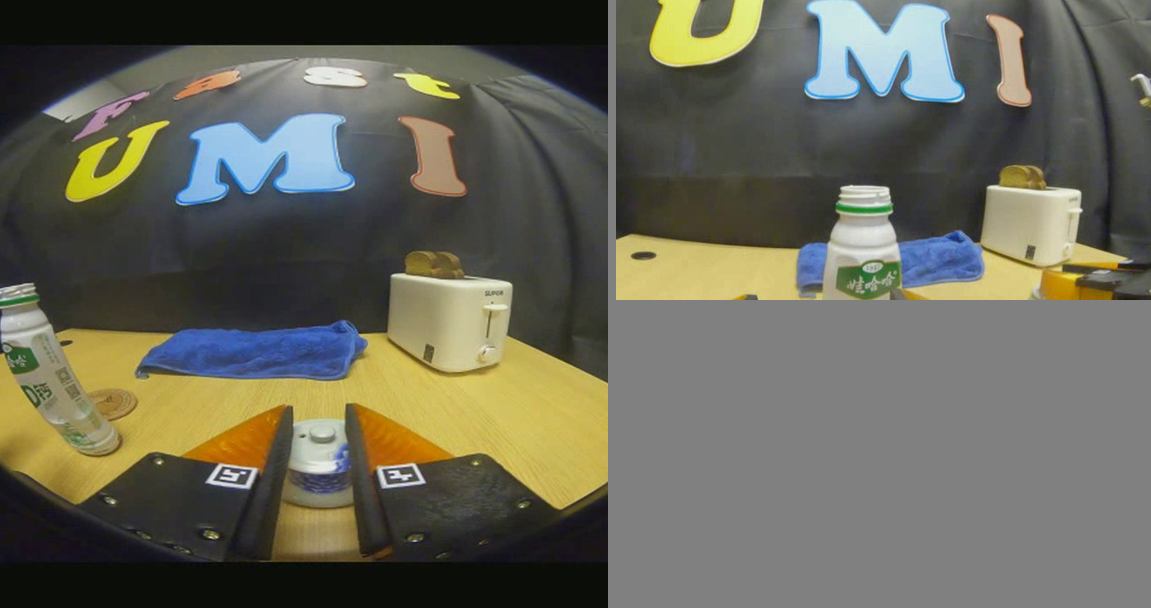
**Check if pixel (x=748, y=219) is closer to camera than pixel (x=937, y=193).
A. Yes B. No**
A

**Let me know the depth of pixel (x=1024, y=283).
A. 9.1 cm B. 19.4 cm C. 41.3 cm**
C

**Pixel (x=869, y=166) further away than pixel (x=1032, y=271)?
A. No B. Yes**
B

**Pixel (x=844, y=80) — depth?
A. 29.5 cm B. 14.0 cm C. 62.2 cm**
C

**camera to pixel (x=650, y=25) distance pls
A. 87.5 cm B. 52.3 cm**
B

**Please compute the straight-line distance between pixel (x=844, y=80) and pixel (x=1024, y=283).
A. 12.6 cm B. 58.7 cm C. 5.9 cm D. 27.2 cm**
B

